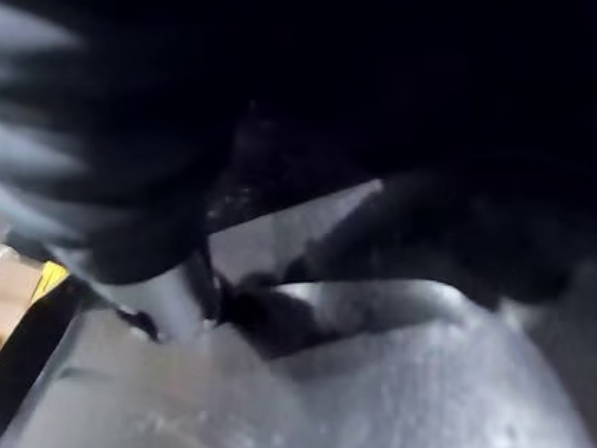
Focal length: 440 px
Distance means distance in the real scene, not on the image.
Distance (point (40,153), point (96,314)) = 9.4 centimetres.
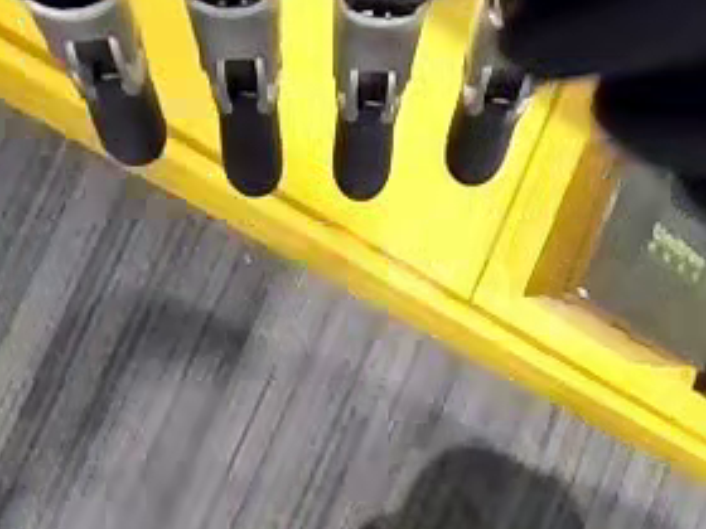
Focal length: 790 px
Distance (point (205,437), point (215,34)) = 51.1 centimetres.
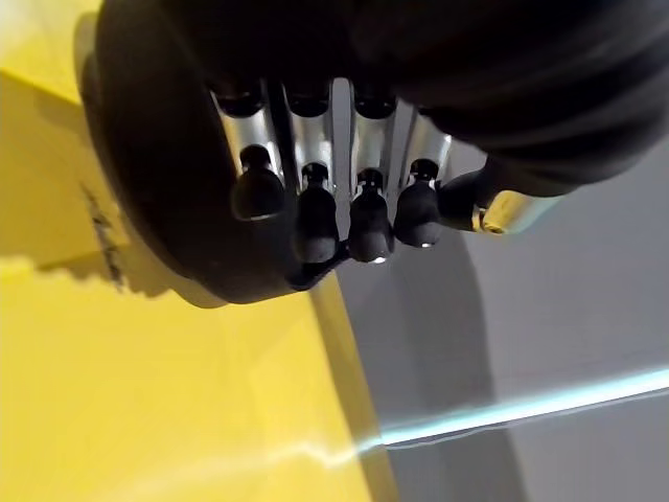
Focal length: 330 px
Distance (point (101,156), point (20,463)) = 9.0 centimetres.
